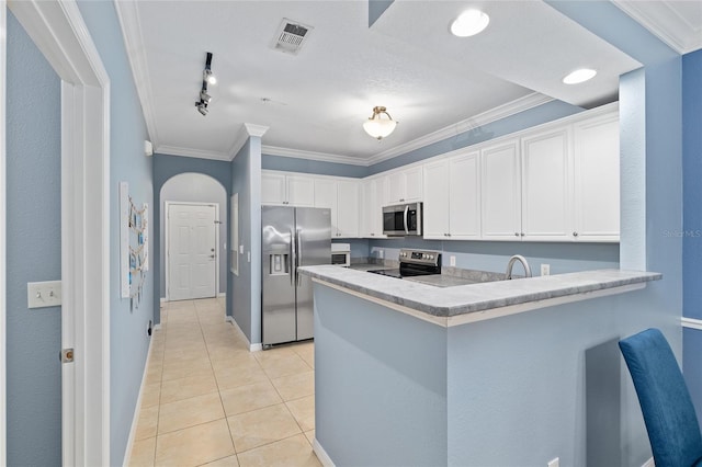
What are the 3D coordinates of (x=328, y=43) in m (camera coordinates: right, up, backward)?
(-0.15, 1.23, -2.22)

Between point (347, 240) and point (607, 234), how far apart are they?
365 centimetres

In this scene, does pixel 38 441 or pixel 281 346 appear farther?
pixel 281 346

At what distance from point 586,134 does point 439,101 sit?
1261 millimetres

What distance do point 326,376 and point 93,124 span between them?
5.58 feet

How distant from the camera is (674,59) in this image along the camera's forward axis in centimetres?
210

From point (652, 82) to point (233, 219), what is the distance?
16.2ft

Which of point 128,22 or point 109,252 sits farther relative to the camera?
point 128,22

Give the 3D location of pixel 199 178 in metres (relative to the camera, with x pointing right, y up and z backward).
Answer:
(-3.27, 1.19, -7.38)

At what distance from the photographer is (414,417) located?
51.7 inches

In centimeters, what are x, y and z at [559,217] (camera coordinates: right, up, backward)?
(161, 12, -263)

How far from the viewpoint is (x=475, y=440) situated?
1211mm

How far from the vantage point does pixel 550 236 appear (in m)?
2.71

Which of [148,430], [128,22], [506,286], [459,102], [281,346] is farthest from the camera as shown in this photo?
[281,346]

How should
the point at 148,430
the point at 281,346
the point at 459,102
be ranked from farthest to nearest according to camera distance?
the point at 281,346 → the point at 459,102 → the point at 148,430

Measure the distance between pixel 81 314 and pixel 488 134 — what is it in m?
3.61

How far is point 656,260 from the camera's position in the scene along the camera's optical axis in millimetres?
1949

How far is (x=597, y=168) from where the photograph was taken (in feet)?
7.84

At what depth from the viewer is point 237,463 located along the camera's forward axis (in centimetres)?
213

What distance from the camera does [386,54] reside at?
93.3 inches

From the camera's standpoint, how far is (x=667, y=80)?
2.06 metres

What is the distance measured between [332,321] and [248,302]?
2.66m

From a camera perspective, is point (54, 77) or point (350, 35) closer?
point (54, 77)
